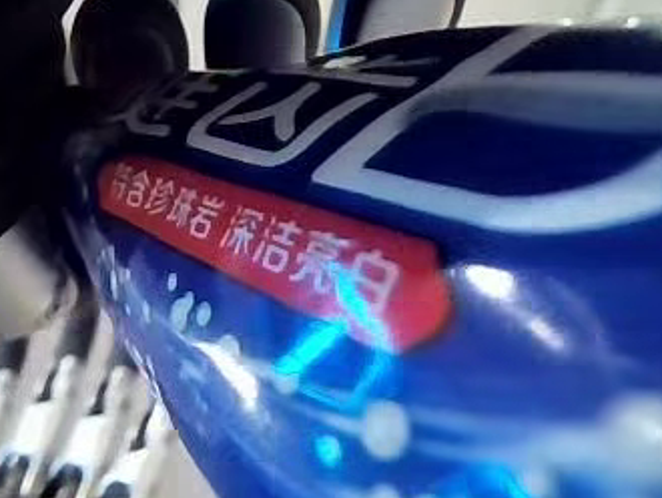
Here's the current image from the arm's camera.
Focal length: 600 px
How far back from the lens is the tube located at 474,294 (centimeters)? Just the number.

4.6

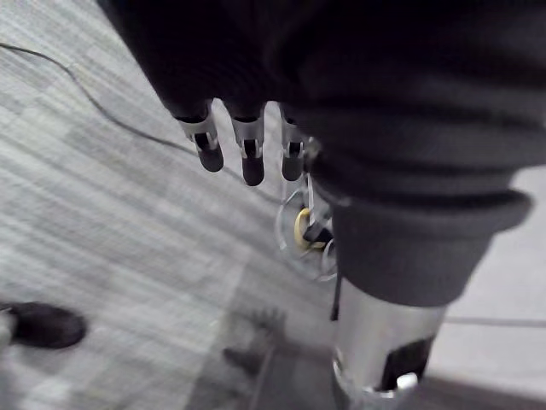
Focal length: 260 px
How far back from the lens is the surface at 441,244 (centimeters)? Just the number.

8.1

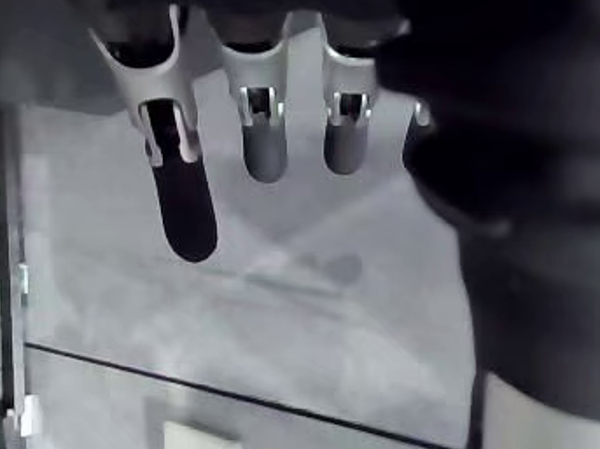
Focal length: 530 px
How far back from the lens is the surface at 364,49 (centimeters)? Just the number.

13.8

